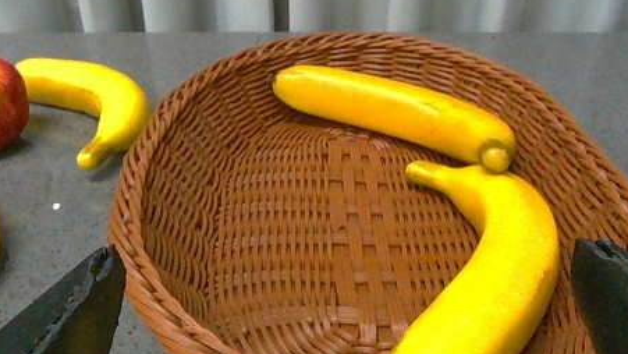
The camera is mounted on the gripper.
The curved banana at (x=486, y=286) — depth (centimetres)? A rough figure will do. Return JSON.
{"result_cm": 24}
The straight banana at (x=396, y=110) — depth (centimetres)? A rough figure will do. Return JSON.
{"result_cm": 38}
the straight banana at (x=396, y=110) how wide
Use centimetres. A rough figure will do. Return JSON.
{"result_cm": 4}
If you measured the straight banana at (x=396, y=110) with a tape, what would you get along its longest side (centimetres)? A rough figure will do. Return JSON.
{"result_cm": 17}
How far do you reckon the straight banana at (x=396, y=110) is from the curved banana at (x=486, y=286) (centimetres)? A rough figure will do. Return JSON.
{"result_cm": 17}
